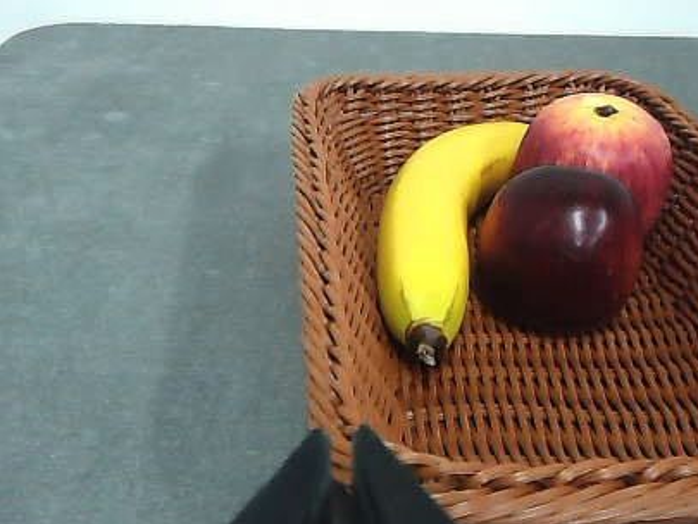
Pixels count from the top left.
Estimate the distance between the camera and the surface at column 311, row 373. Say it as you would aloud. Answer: Twenty-two centimetres.
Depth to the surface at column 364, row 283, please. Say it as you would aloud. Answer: Thirty-one centimetres.
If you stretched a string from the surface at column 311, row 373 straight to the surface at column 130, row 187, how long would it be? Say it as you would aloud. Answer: Twenty-six centimetres.
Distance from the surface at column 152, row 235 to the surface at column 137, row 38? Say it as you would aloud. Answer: Thirty-three centimetres.
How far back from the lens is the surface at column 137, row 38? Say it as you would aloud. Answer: Sixty-seven centimetres.
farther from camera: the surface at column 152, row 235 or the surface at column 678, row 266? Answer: The surface at column 152, row 235.
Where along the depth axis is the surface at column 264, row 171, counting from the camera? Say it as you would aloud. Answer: Forty-six centimetres.
